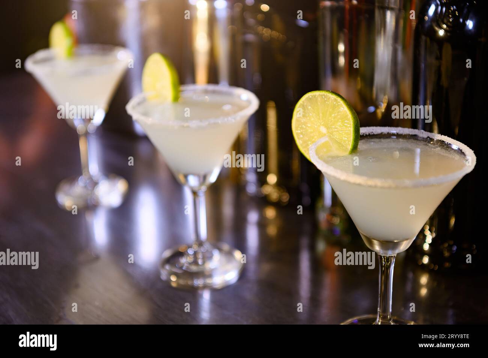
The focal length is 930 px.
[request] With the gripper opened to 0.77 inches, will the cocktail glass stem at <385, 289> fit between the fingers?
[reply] yes
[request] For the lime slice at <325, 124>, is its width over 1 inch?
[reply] yes
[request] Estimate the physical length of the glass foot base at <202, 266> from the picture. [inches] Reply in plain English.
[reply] Looks like 2.6 inches.
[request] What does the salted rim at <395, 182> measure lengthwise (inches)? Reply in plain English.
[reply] About 3.9 inches.
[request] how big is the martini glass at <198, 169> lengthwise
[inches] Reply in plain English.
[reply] About 6.1 inches, I think.
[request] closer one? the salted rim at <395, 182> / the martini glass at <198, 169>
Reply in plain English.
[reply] That's the salted rim.
